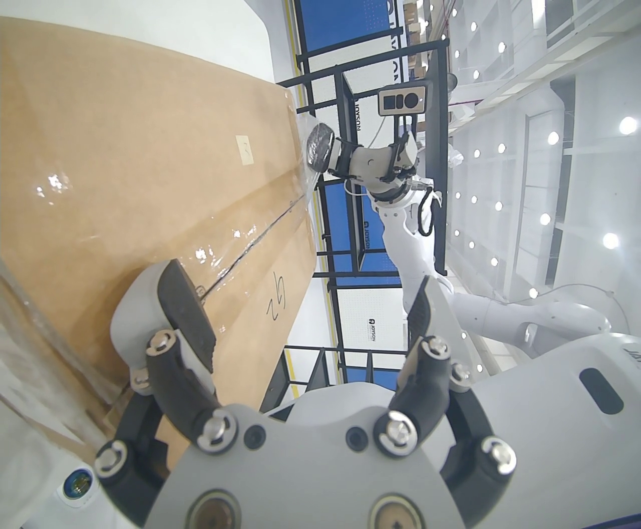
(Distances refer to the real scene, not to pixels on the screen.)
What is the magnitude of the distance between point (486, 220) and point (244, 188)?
234.95 inches

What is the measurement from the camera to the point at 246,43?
49.0 centimetres

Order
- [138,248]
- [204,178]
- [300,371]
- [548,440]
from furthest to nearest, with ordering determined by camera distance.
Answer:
[300,371] > [548,440] > [204,178] > [138,248]

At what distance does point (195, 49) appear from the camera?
0.348m

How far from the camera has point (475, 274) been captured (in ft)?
16.289

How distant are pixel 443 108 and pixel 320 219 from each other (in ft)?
8.636

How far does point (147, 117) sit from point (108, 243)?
58 millimetres

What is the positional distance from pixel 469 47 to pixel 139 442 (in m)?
6.387

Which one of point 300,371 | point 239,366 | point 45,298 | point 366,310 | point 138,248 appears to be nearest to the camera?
point 45,298

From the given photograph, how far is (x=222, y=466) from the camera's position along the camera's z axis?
5.1cm

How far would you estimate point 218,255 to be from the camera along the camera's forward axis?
146 mm

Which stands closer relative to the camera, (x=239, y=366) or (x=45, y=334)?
(x=45, y=334)

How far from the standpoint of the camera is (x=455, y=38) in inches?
155.18

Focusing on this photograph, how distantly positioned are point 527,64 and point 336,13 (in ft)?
9.976

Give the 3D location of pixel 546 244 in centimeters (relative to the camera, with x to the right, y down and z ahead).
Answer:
(413.2, -41.9, 388.6)

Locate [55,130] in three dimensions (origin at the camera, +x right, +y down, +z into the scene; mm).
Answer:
(-77, -42, 66)

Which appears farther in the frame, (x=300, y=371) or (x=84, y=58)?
(x=300, y=371)

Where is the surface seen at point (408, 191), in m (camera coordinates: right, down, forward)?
(0.159, -0.121, 0.368)

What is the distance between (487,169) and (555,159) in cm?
115.2

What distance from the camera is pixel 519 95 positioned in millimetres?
3866

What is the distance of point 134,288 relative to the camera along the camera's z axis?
82 millimetres

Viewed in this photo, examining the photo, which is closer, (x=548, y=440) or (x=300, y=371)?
(x=548, y=440)

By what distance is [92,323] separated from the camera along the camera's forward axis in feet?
0.253
